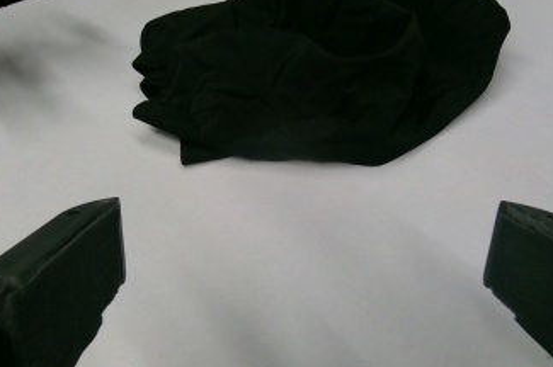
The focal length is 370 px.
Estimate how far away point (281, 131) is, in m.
0.20
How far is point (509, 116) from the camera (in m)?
0.20
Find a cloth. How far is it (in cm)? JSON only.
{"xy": [322, 72], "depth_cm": 19.5}
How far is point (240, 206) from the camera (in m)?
0.19
